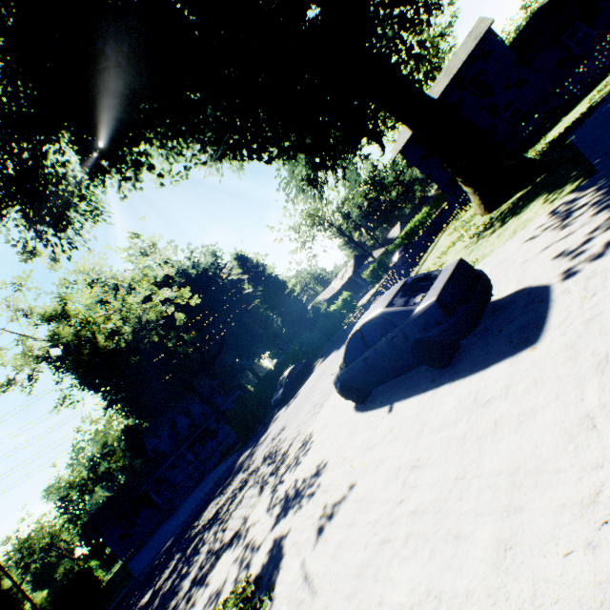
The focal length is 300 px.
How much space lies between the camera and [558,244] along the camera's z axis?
5754 millimetres

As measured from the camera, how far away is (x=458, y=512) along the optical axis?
9.81 ft

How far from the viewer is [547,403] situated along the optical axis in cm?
312

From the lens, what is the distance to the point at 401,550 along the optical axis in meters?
3.21

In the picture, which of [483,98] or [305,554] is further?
[483,98]

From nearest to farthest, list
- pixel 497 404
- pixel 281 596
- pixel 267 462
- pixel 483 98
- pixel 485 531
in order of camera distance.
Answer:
pixel 485 531, pixel 497 404, pixel 281 596, pixel 267 462, pixel 483 98

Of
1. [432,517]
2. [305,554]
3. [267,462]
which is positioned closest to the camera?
[432,517]

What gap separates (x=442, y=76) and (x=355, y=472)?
34644 mm

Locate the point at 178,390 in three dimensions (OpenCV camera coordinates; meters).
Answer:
(-23.93, 16.16, 57.78)

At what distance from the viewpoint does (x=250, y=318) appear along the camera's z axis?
67250 mm

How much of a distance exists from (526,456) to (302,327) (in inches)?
1499

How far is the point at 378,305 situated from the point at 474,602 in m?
4.83

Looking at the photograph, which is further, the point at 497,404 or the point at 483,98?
the point at 483,98

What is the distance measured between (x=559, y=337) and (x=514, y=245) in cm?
505

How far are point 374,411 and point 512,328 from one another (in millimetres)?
3447

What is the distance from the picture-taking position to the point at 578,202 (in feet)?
21.4

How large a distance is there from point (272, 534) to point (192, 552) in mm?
7128

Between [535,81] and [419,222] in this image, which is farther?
[419,222]

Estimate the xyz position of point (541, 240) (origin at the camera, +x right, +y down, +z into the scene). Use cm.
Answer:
(509, -138, 655)

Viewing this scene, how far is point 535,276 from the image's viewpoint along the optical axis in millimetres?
5508

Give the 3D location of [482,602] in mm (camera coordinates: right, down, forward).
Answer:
(1294, 2169, 2221)

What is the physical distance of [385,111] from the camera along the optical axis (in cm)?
1467

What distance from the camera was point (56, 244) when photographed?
12.3 m
